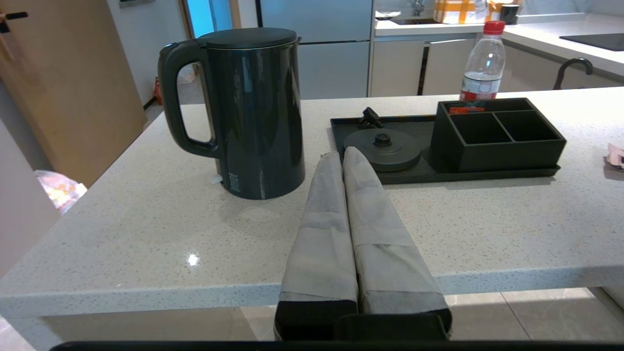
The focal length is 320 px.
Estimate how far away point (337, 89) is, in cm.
211.7
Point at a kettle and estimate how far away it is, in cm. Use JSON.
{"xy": [253, 112], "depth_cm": 42.6}
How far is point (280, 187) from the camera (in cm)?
49.8
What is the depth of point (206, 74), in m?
0.412
